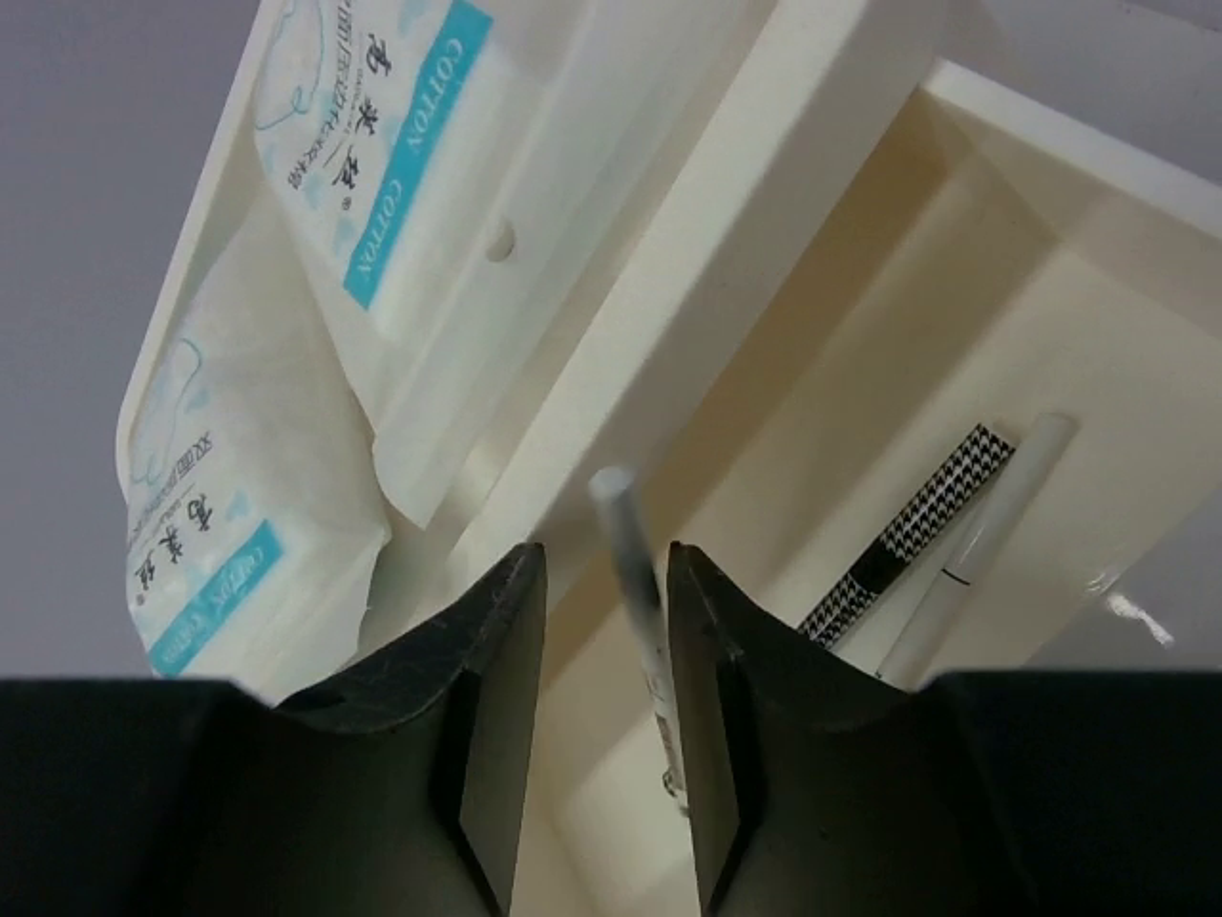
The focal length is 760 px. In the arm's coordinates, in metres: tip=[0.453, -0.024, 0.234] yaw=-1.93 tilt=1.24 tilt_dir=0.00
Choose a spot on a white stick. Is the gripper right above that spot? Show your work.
White stick: at (621, 507)
Going straight down, the gripper lands at: (627, 562)
Gap right in the picture ~ 0.009 m
Gap up in the picture ~ 0.009 m
Picture right, in the arm's axes = (cos(yaw), sin(yaw)) = (cos(-1.93), sin(-1.93)) = (-0.352, -0.936)
Picture up, in the arm's axes = (-sin(yaw), cos(yaw)) = (0.936, -0.352)
Move = gap right * picture right + gap up * picture up = 0.009 * (-0.352, -0.936) + 0.009 * (0.936, -0.352) = (0.005, -0.012) m
Goal = tip + move = (0.453, -0.024) + (0.005, -0.012) = (0.458, -0.036) m
Length of the move = sqrt(0.005**2 + (-0.012)**2) = 0.013 m
Lined up (within 0.02 m)? 0.013 < 0.02, so yes
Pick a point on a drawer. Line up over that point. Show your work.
Drawer: at (993, 249)
Going straight down, the gripper lands at: (627, 562)
Gap right in the picture ~ 0.057 m
Gap up in the picture ~ 0.070 m
Picture right, in the arm's axes = (cos(yaw), sin(yaw)) = (cos(-1.93), sin(-1.93)) = (-0.352, -0.936)
Picture up, in the arm's axes = (-sin(yaw), cos(yaw)) = (0.936, -0.352)
Move = gap right * picture right + gap up * picture up = 0.057 * (-0.352, -0.936) + 0.070 * (0.936, -0.352) = (0.045, -0.078) m
Goal = tip + move = (0.453, -0.024) + (0.045, -0.078) = (0.498, -0.102) m
Length of the move = sqrt(0.045**2 + (-0.078)**2) = 0.090 m
Lined up already (within 0.02 m)? 0.090 >= 0.02, so no
